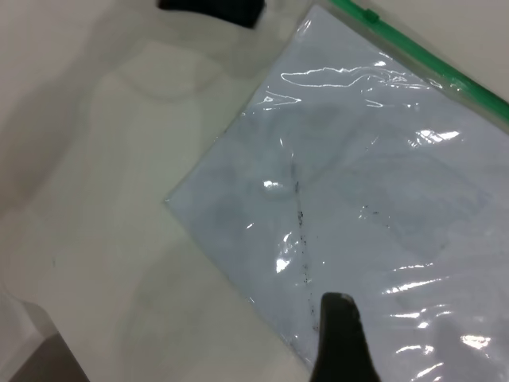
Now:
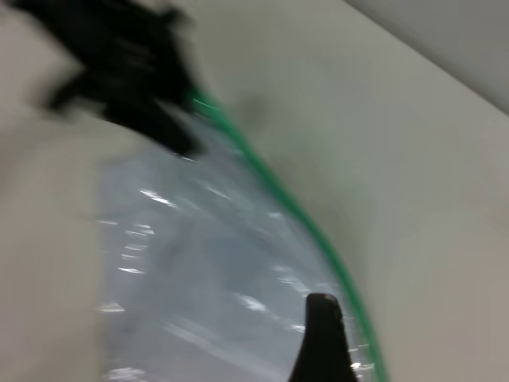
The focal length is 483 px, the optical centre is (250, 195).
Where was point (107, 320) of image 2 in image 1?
[249, 264]
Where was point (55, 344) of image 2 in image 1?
[201, 298]
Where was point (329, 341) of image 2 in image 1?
on the gripper
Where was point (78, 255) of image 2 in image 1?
[201, 202]
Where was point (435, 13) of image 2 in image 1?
out of view
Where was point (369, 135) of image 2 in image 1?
out of view
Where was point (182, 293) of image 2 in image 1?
[324, 222]
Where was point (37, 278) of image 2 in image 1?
[166, 234]
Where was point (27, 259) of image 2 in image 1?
[151, 216]
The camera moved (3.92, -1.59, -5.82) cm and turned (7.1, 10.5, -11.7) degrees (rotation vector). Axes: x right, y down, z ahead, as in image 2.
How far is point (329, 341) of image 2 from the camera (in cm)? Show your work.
In image 1: it moves with the camera, so can't triangulate
Depth: about 9.9 cm
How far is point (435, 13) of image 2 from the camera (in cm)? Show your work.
In image 1: out of view, so can't triangulate
Depth: about 45.6 cm
